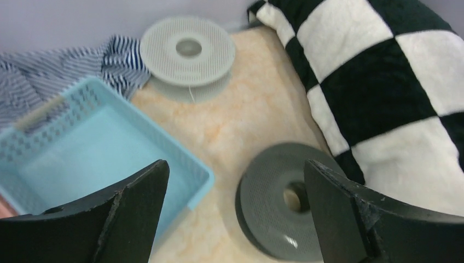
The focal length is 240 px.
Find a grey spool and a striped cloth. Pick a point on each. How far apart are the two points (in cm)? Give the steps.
Grey spool: pixel (187, 46), depth ≈ 51.9 cm
Striped cloth: pixel (39, 72), depth ≈ 47.5 cm
Offset in the image plane ≈ 30.1 cm
Depth offset = 51.9 - 47.5 = 4.4 cm
Straight-line distance = √(offset in the image plane² + depth offset²) = √(30.1² + 4.4²) = 30.4 cm
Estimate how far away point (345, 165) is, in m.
0.449
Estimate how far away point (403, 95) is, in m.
0.374
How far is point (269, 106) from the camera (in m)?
0.548
